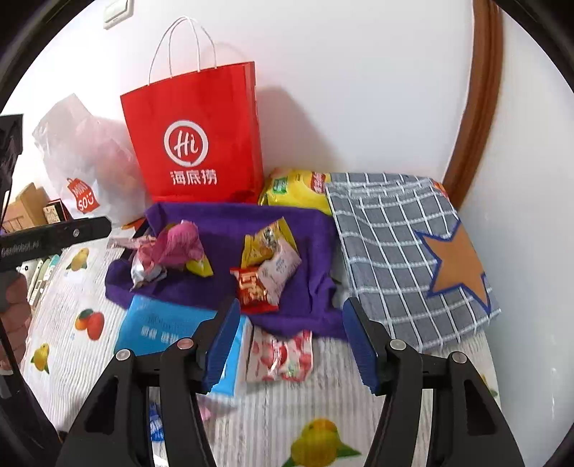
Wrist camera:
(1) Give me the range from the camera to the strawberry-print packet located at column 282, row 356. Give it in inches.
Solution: Somewhere near 8.6 in.
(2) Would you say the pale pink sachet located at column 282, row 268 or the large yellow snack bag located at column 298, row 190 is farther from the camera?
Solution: The large yellow snack bag is further.
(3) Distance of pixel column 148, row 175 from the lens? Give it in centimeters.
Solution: That's 34.3 cm.
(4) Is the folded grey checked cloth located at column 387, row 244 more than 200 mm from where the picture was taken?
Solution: Yes
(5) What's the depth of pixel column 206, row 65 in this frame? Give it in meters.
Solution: Somewhere near 0.284 m.
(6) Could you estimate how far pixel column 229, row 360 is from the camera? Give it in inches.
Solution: Around 7.2 in.
